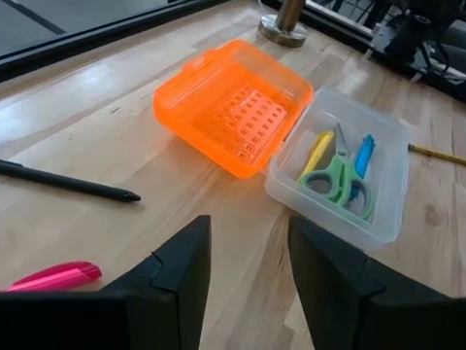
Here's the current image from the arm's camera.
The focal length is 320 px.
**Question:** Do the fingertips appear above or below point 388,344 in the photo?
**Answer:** Above

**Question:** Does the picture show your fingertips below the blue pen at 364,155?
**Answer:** Yes

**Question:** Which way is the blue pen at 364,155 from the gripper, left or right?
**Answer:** right

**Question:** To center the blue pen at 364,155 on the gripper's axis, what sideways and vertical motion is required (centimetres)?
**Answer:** right: 16.0, then down: 5.0

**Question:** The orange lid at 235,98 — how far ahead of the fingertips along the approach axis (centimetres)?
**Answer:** 32.2

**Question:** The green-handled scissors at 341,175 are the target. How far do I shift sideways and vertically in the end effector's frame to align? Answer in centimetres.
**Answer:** right: 11.4, then down: 5.8

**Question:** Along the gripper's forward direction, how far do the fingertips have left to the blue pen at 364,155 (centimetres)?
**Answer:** 27.7

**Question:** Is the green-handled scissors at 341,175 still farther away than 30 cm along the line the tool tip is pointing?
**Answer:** No

